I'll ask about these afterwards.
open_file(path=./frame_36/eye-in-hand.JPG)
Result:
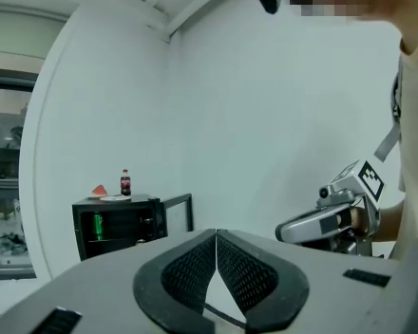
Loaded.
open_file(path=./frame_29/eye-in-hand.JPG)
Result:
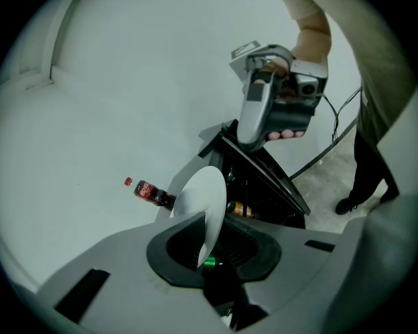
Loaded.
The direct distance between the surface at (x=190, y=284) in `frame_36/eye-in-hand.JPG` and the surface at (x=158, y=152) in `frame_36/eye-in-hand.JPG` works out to one hundred five centimetres.
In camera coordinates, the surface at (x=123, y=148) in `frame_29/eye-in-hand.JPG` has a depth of forty centimetres.
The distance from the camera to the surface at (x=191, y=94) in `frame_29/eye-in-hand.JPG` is forty-six centimetres.
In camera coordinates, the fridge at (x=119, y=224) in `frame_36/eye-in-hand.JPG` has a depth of seventy-four centimetres.
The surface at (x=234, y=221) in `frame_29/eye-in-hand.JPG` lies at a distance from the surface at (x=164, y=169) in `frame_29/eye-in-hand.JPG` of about forty-nine centimetres.
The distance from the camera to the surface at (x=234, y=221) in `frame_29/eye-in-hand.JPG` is eight centimetres.
